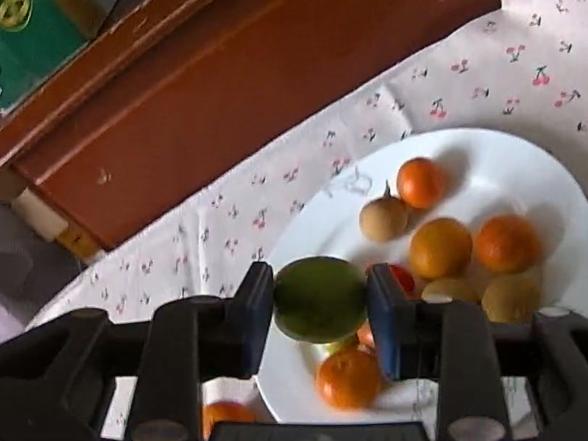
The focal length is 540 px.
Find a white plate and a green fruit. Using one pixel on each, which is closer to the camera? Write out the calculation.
White plate: pixel (498, 173), depth ≈ 29.3 cm
Green fruit: pixel (318, 290), depth ≈ 13.4 cm
Comparison: 13.4 < 29.3
Closer: green fruit
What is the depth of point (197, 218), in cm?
44.1
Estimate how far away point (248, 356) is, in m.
0.095
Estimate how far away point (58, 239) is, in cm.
63.1
